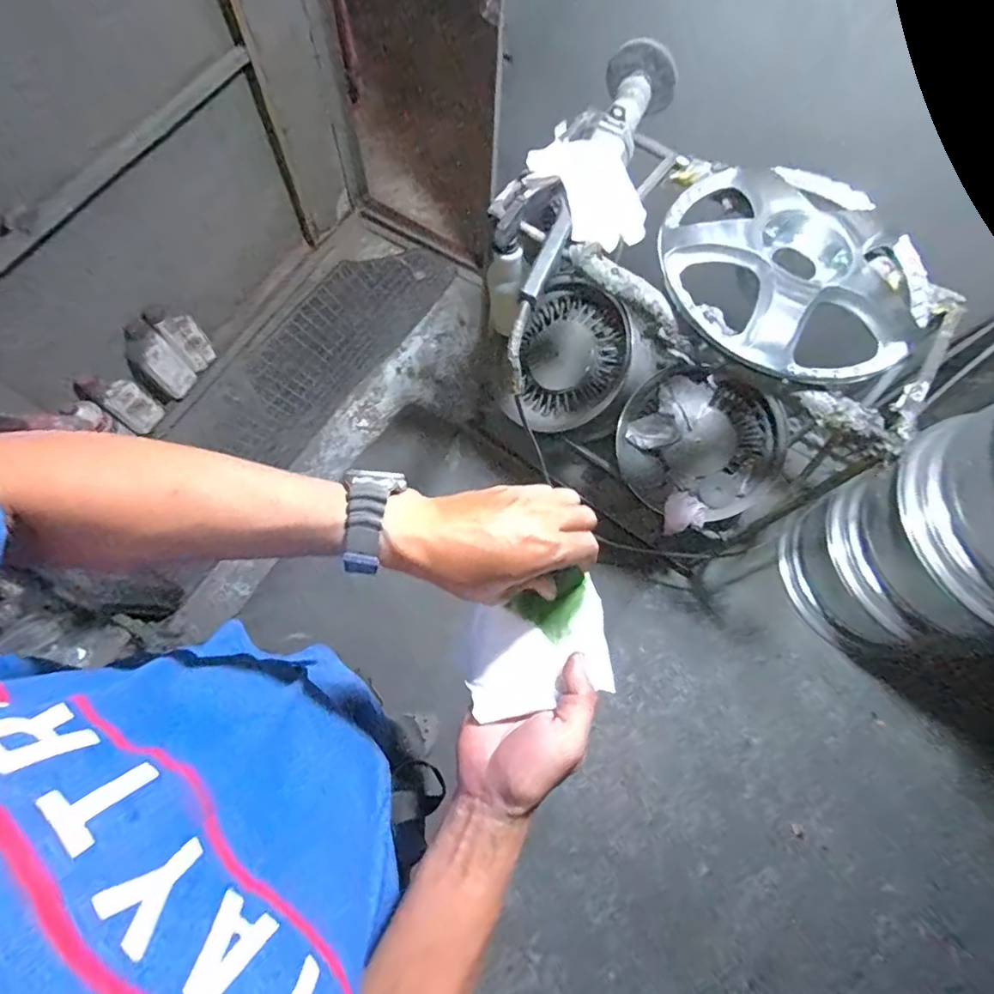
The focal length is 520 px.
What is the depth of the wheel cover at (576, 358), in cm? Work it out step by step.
Opposite edges: (574, 282), (574, 430)
Physical size ≈ 36.2 cm
Apparent size = 430 - 282 = 148 px
Depth = focal length × physical size / apparent size = 520 × 36.2 / 148 = 127.2 cm
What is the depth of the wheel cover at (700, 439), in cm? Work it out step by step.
Opposite edges: (615, 449), (785, 449)
Physical size ≈ 40.3 cm
Apparent size = 785 - 615 = 170 px
Depth = focal length × physical size / apparent size = 520 × 40.3 / 170 = 123.3 cm
